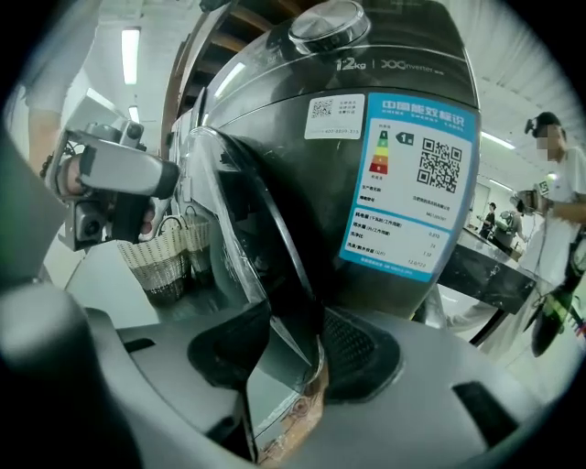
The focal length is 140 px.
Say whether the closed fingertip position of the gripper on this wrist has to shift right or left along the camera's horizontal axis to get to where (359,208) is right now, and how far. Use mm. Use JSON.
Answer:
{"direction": "right", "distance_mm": 46}

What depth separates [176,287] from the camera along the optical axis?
60.6 cm

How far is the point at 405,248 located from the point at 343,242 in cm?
3.9

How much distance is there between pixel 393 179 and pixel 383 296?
78 mm

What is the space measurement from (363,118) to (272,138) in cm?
7.4

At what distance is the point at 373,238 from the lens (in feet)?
0.260

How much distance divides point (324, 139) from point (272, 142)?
50 mm

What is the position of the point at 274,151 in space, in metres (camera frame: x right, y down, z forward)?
(-0.017, -0.069, 0.107)

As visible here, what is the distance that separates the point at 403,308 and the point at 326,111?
0.497 feet

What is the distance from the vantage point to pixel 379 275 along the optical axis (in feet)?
0.270

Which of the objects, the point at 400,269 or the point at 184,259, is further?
the point at 184,259

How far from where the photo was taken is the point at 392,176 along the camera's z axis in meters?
0.064

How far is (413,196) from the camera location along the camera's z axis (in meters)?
0.061

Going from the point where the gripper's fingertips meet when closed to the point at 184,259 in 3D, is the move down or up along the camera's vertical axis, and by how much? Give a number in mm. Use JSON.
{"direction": "down", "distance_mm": 92}

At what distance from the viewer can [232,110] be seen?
0.131 metres

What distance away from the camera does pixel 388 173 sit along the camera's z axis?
65 millimetres

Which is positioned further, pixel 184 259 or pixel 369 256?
pixel 184 259

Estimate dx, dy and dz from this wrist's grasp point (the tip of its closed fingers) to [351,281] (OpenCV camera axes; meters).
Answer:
(0.051, -0.015, -0.005)

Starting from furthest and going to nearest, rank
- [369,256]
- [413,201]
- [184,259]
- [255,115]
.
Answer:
[184,259]
[255,115]
[369,256]
[413,201]

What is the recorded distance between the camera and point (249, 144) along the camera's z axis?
0.123m

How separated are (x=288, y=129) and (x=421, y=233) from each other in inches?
4.56

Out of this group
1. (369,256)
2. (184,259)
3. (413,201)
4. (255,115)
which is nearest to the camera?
(413,201)

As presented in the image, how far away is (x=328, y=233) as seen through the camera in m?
0.099

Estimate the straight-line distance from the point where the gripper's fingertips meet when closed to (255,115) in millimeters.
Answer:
172

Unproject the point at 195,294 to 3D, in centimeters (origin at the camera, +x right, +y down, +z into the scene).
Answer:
(-58.6, 36.2, 67.9)

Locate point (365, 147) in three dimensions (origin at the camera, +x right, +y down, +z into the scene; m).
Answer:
(0.041, -0.050, 0.068)

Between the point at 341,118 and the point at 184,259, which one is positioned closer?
the point at 341,118
